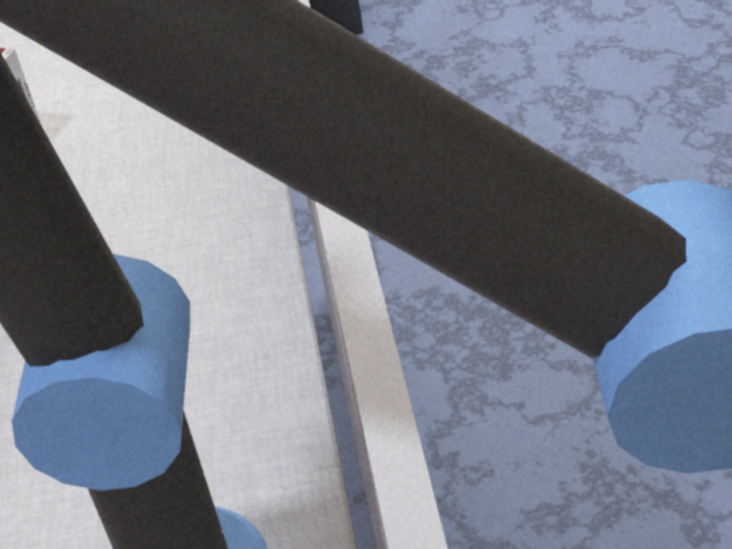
The estimated depth of the surface at column 599, row 47 from the camera is 89 in.
The distance between the lens and the surface at column 224, row 523 is 24 in.
Of the two, the surface at column 617, row 312 and the surface at column 507, row 72, the farther is the surface at column 507, row 72.
The direct distance between the surface at column 197, row 44 and the surface at column 34, row 399 works out to 7 in.
From the viewpoint of this photo, the surface at column 197, row 44 is 14 in away.
The surface at column 507, row 72 and the surface at column 224, row 523 sit about 68 in from each other.
